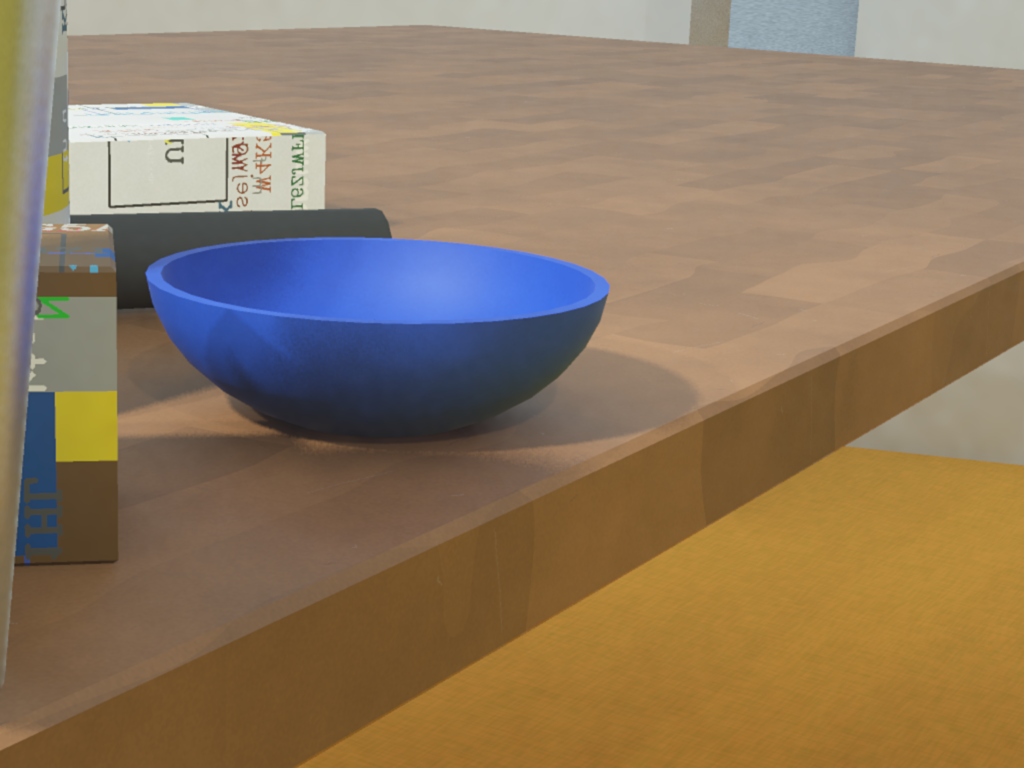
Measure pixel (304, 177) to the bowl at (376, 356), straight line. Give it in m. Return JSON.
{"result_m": 0.25}
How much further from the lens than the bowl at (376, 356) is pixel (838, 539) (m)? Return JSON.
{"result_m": 2.09}
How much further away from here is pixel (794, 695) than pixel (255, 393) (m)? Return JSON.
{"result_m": 1.56}
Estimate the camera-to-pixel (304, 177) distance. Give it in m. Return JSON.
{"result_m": 0.58}
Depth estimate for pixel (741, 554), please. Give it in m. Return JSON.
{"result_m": 2.36}
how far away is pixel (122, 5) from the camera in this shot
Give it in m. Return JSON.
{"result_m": 3.03}
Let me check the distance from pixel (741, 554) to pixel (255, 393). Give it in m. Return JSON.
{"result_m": 2.04}
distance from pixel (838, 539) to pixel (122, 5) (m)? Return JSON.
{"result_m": 1.49}
